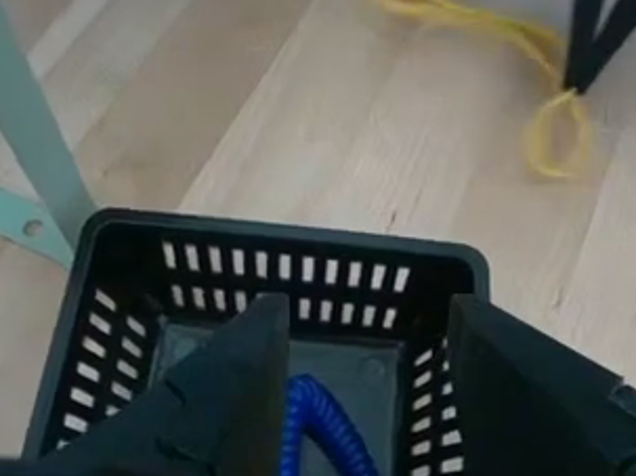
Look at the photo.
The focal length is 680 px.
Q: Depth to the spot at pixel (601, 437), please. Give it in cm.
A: 6.4
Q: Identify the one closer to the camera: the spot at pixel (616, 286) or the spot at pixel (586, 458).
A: spot at pixel (586, 458)
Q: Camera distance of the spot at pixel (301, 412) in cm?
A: 20.1
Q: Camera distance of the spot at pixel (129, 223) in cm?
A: 18.7
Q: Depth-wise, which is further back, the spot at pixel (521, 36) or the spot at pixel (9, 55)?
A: spot at pixel (521, 36)
